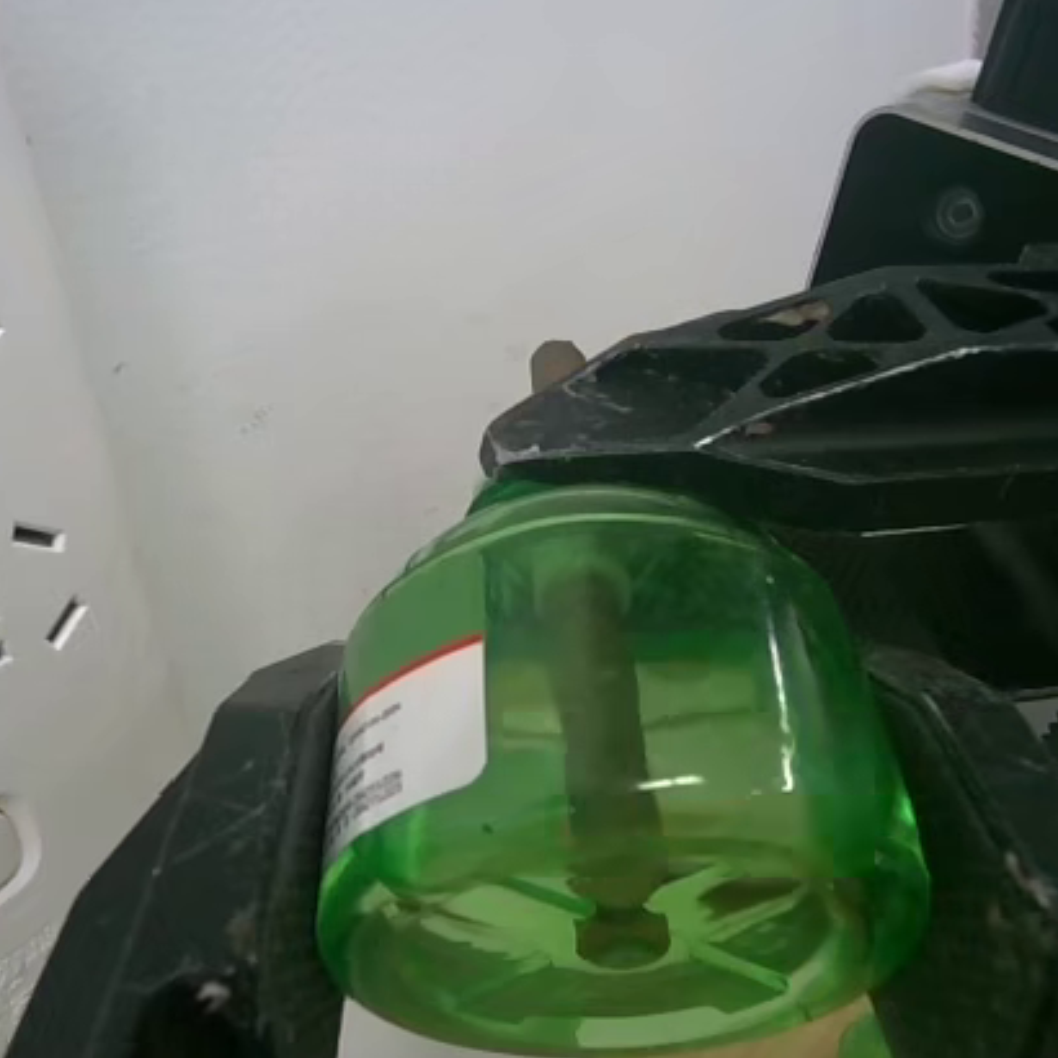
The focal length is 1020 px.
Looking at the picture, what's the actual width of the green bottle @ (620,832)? Somewhere near 3.9 centimetres.
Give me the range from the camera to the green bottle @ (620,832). It's about 6.1 centimetres away.
